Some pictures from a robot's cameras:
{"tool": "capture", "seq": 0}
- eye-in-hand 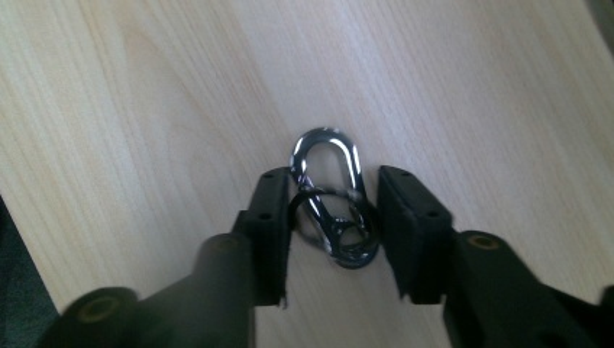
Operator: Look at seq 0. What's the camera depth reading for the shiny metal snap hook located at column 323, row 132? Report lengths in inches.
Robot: About 4.3 inches
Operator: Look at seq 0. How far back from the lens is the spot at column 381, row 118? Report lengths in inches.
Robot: About 4.3 inches
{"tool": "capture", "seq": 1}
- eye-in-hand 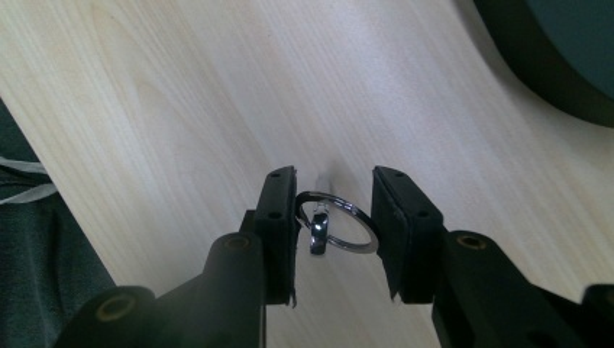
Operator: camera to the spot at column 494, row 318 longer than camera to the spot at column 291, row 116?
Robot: No
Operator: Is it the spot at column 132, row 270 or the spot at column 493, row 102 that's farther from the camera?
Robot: The spot at column 132, row 270
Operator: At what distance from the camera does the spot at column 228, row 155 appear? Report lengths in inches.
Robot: About 6.2 inches
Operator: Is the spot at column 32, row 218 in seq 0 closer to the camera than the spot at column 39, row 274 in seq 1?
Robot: Yes
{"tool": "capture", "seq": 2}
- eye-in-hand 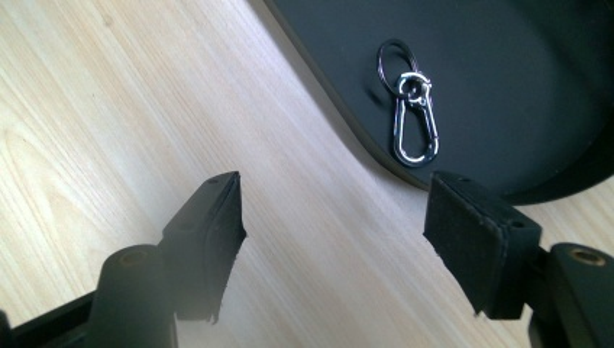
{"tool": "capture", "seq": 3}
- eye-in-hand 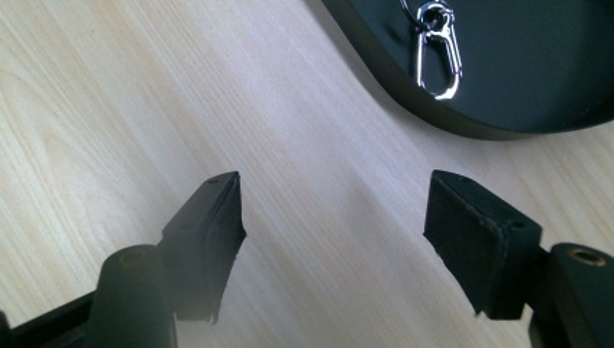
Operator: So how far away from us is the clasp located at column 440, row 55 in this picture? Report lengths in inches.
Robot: About 6.1 inches
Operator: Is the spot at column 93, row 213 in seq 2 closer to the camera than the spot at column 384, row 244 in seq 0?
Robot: No
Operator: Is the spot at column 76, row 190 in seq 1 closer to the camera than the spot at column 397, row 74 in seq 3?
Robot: No
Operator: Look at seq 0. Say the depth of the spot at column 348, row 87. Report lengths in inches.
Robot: About 4.3 inches
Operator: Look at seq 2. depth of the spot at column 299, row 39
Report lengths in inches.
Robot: About 6.5 inches
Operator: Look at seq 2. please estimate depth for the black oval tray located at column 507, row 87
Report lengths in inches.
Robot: About 6.5 inches
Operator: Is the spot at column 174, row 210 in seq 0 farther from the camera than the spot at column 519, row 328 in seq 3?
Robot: No
